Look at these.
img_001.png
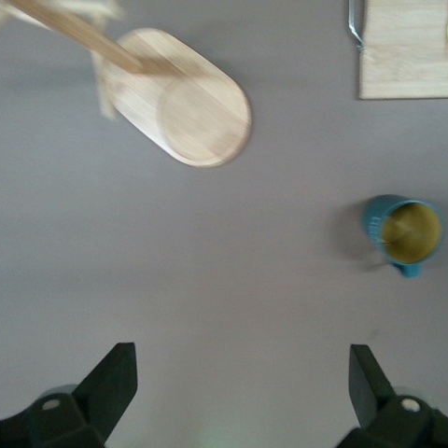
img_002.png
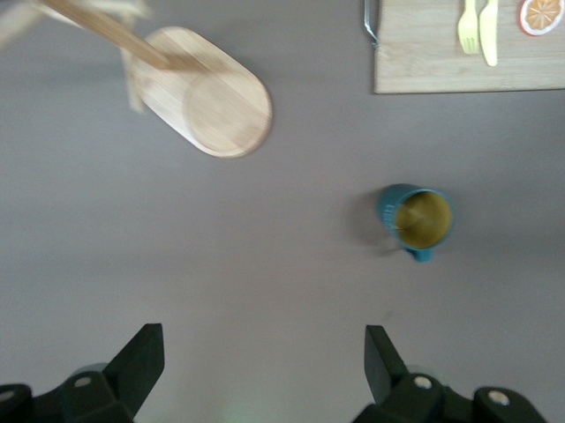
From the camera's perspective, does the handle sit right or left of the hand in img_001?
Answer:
left
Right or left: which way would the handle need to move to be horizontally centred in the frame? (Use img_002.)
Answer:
right
